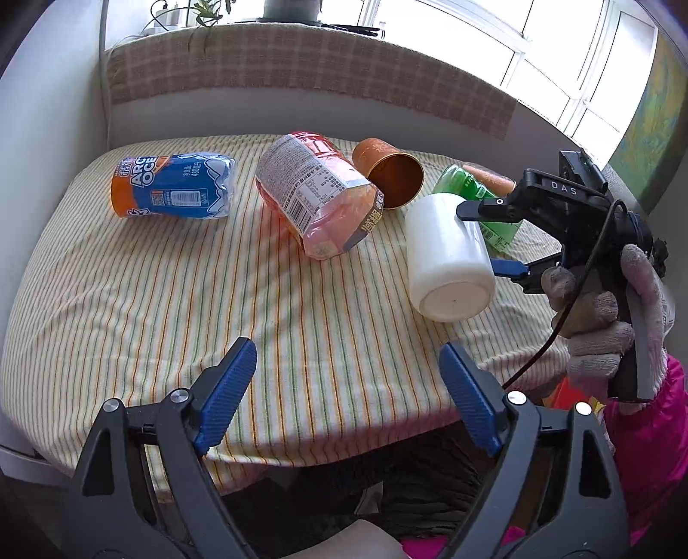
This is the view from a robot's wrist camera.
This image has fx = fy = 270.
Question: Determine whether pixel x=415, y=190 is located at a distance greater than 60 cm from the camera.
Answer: no

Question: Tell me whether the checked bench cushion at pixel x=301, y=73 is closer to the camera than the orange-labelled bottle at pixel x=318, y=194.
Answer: no

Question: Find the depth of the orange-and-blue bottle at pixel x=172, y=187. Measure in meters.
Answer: Around 0.188 m.

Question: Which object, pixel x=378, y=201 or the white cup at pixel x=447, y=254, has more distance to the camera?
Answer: Pixel x=378, y=201, by depth.

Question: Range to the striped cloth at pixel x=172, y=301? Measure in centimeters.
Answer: 17.6 cm.

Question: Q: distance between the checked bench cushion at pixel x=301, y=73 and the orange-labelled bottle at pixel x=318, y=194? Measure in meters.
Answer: About 0.376 m apart.

